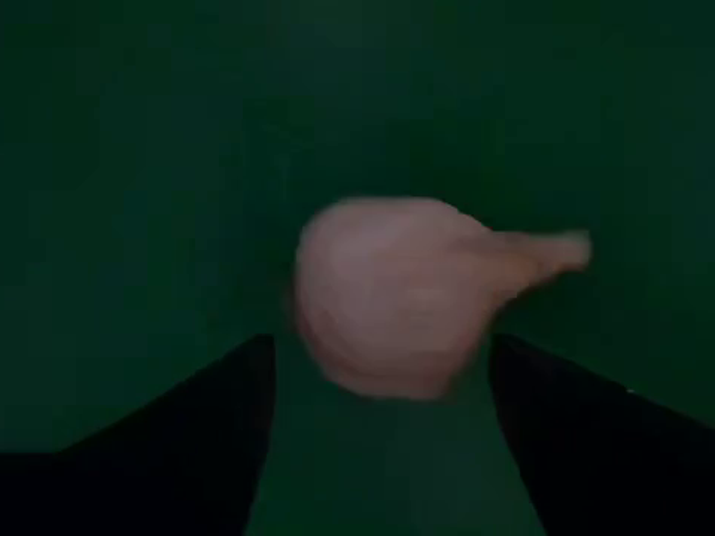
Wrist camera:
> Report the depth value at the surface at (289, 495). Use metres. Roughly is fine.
0.15
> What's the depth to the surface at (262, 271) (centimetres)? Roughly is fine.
14
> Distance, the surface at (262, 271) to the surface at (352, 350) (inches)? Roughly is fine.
2
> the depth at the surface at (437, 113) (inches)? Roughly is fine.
5
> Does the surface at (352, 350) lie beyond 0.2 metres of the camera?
nope
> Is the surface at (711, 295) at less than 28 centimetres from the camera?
yep
